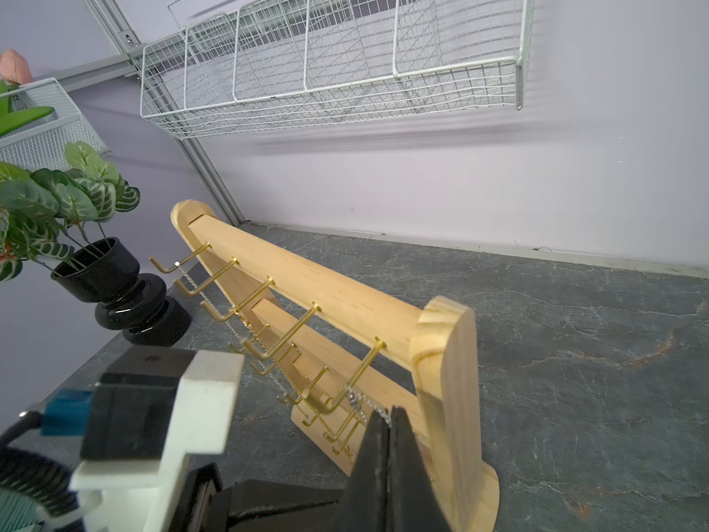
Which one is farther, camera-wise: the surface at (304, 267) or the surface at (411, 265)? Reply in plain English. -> The surface at (411, 265) is further.
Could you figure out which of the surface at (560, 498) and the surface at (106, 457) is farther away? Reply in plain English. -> That's the surface at (560, 498).
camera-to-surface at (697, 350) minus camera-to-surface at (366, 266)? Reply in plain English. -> Just about -266 millimetres.
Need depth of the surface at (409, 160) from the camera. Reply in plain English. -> 506 millimetres from the camera.
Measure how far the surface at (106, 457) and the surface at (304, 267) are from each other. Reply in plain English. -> Close to 90 millimetres.
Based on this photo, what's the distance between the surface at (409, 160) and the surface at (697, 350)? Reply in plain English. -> I get 441 millimetres.
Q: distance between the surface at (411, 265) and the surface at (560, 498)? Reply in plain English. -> 348 millimetres
